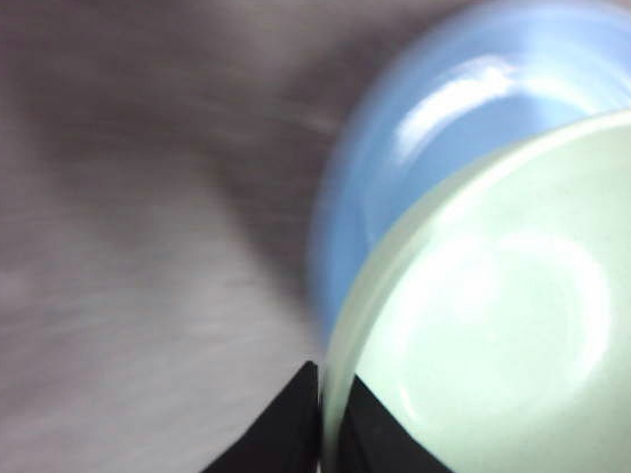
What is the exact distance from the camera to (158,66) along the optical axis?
19.1 cm

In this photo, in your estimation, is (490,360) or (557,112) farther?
(557,112)

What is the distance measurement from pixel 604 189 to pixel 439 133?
8.9 cm

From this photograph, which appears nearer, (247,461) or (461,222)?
(247,461)

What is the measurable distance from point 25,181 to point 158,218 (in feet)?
0.15

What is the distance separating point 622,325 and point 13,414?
0.20 m

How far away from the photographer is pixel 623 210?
14.1 centimetres

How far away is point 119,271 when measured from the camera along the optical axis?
18.9cm

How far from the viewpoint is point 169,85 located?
0.19 meters

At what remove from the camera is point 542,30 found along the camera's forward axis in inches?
8.50

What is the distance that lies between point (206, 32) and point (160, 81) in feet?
0.08

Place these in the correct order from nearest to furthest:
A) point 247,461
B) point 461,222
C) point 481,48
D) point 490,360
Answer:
point 247,461 < point 461,222 < point 490,360 < point 481,48

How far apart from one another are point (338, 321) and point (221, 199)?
0.10m

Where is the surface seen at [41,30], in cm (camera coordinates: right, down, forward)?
(-9.3, -7.0, 18.1)

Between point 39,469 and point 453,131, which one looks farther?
point 453,131

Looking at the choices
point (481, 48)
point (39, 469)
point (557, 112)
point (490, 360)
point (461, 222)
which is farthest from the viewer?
point (557, 112)

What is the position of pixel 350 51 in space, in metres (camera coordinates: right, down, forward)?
(0.014, -0.073, 0.209)

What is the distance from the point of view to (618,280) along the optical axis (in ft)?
0.51

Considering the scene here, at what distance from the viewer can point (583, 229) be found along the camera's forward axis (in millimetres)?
148

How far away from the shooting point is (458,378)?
6.27 inches

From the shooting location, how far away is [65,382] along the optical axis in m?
0.19

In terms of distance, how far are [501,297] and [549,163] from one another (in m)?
0.05

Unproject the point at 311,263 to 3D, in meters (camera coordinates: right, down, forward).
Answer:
(-0.002, 0.011, 0.208)
